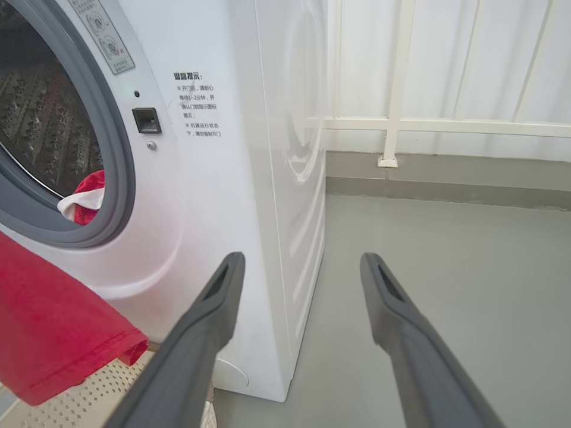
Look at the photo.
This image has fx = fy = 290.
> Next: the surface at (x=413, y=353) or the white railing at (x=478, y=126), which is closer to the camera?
surface at (x=413, y=353)
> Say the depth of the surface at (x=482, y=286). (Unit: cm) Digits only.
69
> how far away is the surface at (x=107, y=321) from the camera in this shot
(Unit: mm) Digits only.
260
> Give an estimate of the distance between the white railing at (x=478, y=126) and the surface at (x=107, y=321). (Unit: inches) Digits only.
49
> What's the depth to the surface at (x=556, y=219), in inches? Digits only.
36
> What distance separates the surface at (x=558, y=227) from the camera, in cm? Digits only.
87
